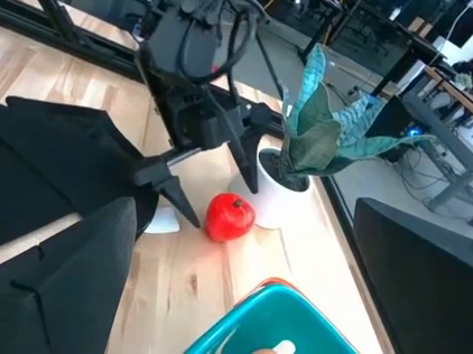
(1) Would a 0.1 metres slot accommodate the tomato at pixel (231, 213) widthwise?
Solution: yes
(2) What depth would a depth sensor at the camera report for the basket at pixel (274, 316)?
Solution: 0.318 metres
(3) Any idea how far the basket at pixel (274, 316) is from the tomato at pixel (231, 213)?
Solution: 0.129 metres
